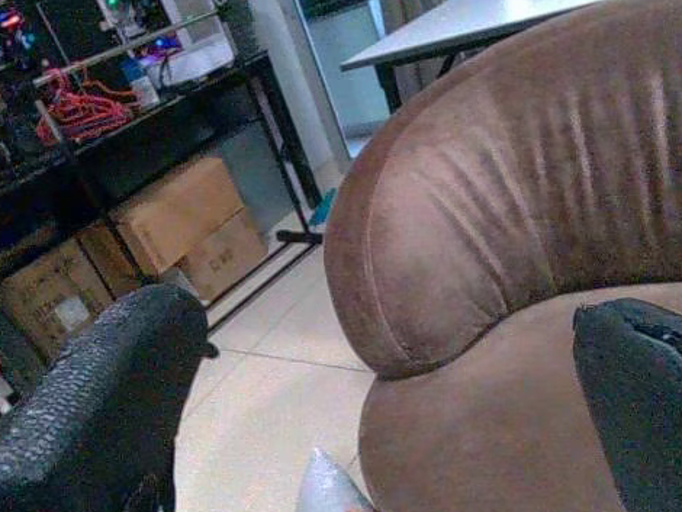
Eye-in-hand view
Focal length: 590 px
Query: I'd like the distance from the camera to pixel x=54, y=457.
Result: around 60 millimeters
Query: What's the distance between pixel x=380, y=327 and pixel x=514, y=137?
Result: around 330 millimeters
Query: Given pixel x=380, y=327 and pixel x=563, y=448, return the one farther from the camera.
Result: pixel x=380, y=327
